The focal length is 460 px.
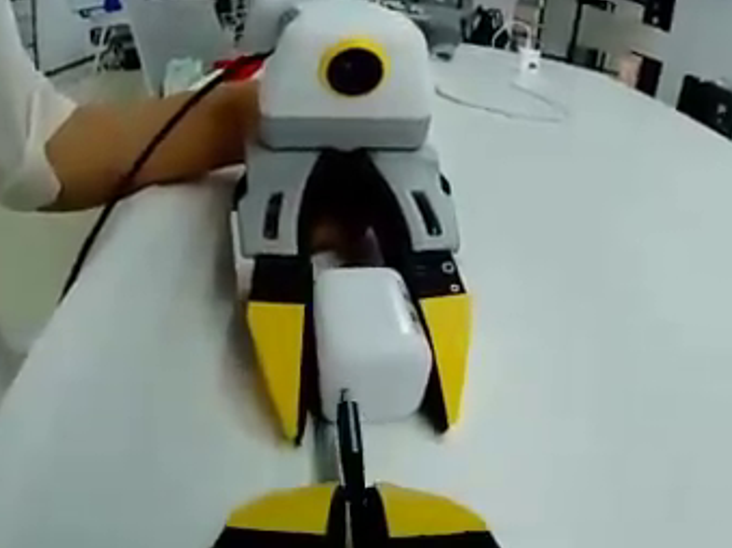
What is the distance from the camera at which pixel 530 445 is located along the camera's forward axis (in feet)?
0.49

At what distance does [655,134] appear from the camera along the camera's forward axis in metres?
0.68

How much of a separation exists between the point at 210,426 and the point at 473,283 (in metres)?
0.15

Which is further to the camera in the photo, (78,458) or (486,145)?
(486,145)

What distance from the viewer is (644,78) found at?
2914 millimetres

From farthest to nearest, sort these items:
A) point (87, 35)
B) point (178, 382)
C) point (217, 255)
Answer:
point (87, 35), point (217, 255), point (178, 382)

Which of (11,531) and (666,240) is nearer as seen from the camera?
(11,531)

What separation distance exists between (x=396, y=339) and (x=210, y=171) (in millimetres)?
238

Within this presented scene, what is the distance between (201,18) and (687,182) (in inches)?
58.10

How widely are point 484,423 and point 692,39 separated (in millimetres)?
3448

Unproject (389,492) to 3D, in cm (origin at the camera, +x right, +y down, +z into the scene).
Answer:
(0.6, 5.4, 10.4)

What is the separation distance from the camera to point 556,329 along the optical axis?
8.19 inches

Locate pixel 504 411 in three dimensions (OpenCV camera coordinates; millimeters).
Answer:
(53, 52, 164)

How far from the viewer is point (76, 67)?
4.41 metres

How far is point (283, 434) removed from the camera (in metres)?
0.15

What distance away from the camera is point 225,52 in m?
1.40

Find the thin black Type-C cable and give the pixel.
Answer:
[346,439]

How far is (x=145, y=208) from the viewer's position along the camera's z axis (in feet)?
0.90
